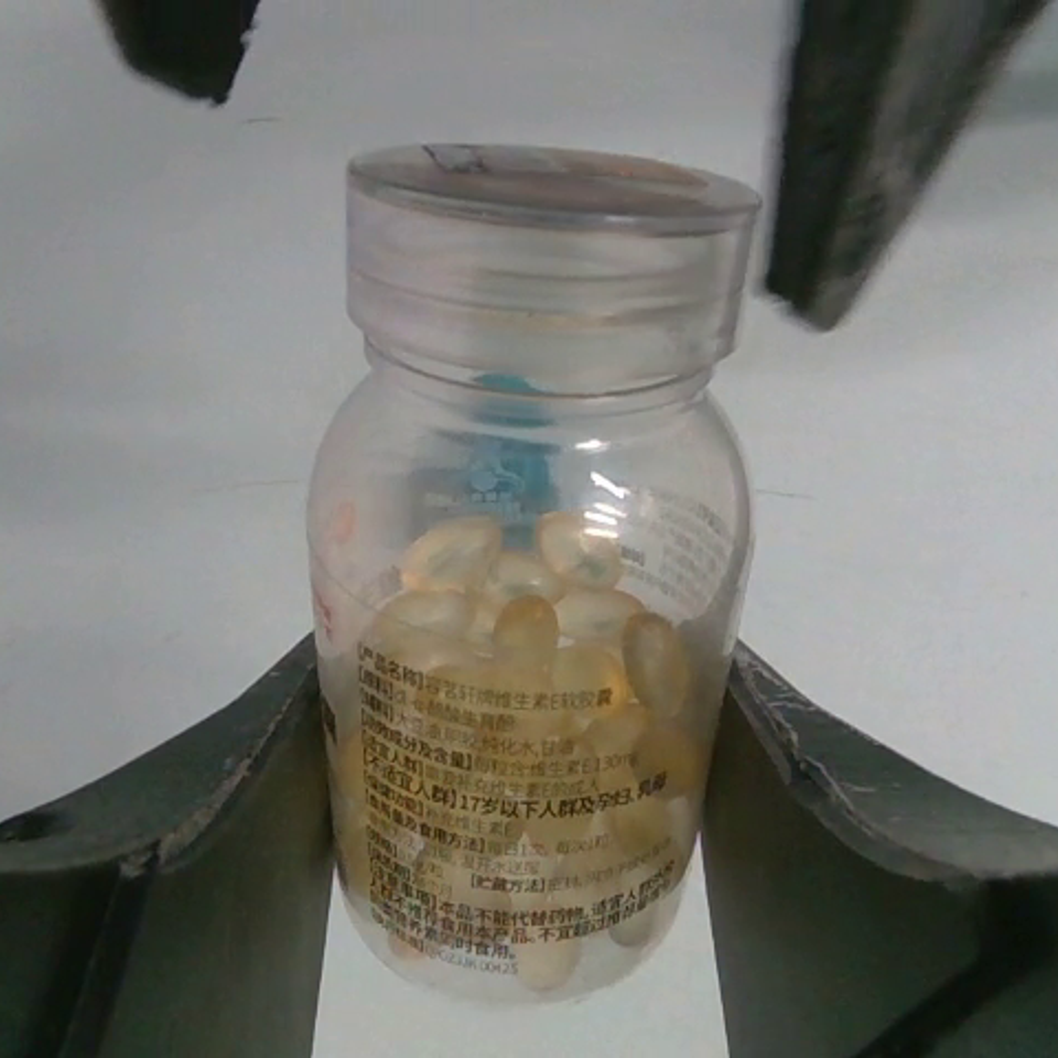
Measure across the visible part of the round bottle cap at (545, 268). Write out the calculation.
Actual size ≈ 3.7 cm
Opposite edges: (349, 249), (742, 289)
Apparent size = √((742 - 349)² + (289 - 249)²) = 395 px
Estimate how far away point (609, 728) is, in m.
0.100
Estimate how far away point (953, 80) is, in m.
0.072
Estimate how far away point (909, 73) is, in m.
0.064
